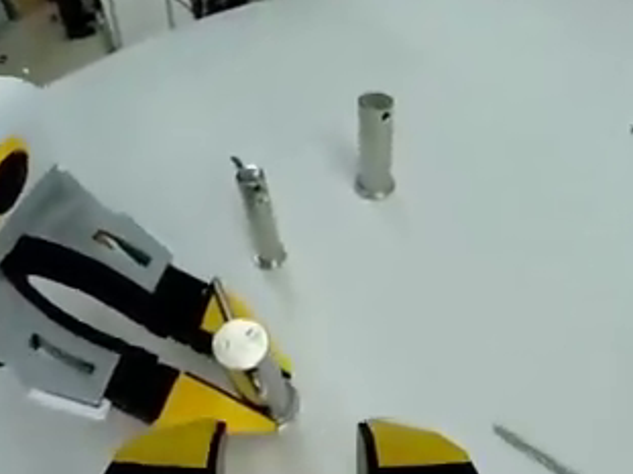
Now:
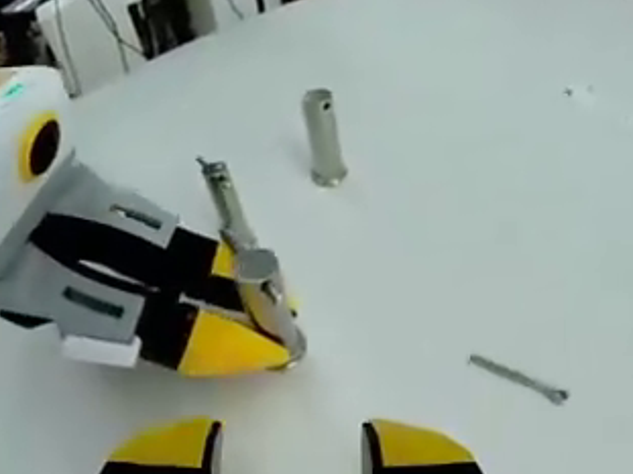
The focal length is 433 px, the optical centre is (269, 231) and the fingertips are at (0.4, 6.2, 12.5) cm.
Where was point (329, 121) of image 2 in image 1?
[385, 131]
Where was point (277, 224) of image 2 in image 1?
[313, 236]
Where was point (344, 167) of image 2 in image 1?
[392, 182]
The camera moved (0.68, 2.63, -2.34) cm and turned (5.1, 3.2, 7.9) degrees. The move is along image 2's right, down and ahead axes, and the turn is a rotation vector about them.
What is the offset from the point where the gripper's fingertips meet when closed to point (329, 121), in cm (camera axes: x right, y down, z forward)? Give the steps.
Match in image 1: (385, 131)
Lens distortion: small
Corrected for the turn = (385, 131) rotated by (-5.1, -3.2, -7.9) degrees = (346, 159)
Disparity in y = 159 - 121 = 38 px
Pixels from centre = 159 - 231 = -72 px
Depth = (focal length · move down - pixels from centre · move ahead) / disparity = (433 · 2.63 - (-72) · (-2.34)) / 38 = (1138.79 - 168.48) / 38 = 970.31 / 38 = 25.5 cm
Right of the camera ≈ 3.6 cm
Down from the camera ≈ -6.7 cm
Offset = (right, down, depth) - fingertips = (3.6, -6.7, 25.5) - (0.4, 6.2, 12.5) = (3.2, -12.9, 13.0) cm
Between the fingers? no
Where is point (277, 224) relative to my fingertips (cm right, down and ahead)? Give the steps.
Match in image 1: (313, 236)
Lens distortion: small
Corrected for the turn = (313, 236) rotated by (-5.1, -3.2, -7.9) degrees = (292, 270)
Disparity in y = 270 - 224 = 46 px
Pixels from centre = 270 - 231 = 39 px
Depth = (focal length · move down - pixels from centre · move ahead) / disparity = (433 · 2.63 - 39 · (-2.34)) / 46 = (1138.79 - (-91.26)) / 46 = 1230.05 / 46 = 26.7 cm
Right of the camera = (x - centre x) · depth / focal length = (277 - 269) · 26.7 / 433 = 0.5 cm
Down from the camera = (y - centre y) · depth / focal length = (224 - 231) · 26.7 / 433 = -0.4 cm
Offset = (right, down, depth) - fingertips = (0.5, -0.4, 26.7) - (0.4, 6.2, 12.5) = (0.1, -6.6, 14.2) cm
Between the fingers? no
